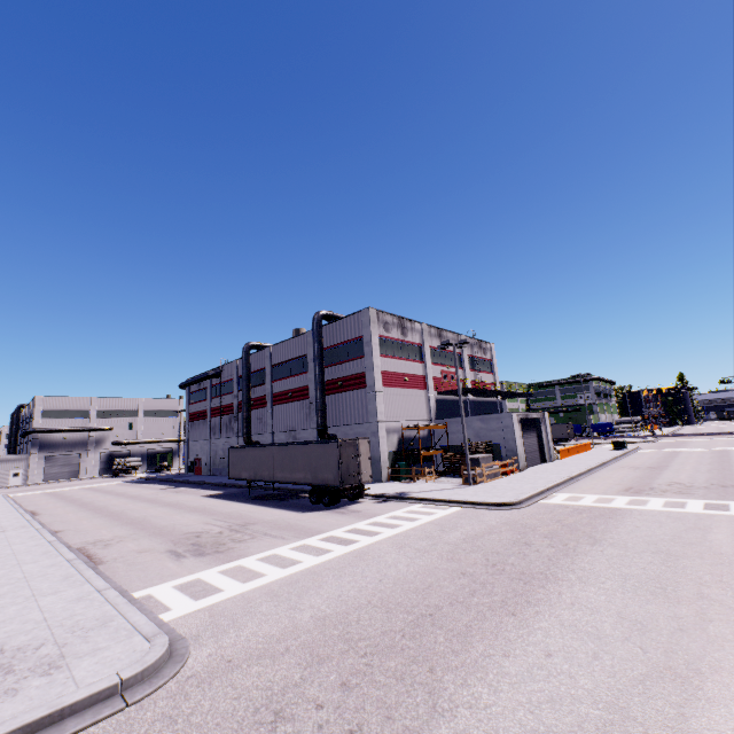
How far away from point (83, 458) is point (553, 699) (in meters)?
84.7

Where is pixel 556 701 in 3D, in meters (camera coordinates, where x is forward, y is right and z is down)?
(5.48, 2.83, 4.99)

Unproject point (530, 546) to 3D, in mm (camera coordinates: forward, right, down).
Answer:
(12477, 5556, 6102)

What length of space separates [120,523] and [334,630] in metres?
20.1

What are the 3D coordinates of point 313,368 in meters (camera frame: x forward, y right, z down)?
(36.97, -5.37, 0.17)

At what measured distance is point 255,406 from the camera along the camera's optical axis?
44.6 m

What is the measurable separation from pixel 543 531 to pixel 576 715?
9.77m

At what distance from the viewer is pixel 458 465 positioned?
34.1m

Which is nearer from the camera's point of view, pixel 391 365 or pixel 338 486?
pixel 338 486

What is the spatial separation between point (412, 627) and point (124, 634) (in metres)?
6.18

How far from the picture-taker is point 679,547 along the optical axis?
37.3 feet

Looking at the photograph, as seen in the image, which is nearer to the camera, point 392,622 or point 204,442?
point 392,622

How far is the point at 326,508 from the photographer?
21.9m

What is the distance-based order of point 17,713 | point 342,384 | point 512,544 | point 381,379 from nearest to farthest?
point 17,713 → point 512,544 → point 381,379 → point 342,384

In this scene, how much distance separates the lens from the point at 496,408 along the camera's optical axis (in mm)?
47625

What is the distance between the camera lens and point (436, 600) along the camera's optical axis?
902 cm

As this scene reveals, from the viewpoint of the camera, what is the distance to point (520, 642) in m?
7.01

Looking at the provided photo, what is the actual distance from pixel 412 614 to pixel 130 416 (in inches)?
3267

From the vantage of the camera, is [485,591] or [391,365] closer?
[485,591]

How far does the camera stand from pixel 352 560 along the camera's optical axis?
40.7 feet

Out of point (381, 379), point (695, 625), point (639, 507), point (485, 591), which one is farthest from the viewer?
point (381, 379)

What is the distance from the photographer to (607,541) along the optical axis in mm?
12375

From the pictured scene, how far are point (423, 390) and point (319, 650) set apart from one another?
99.1 ft
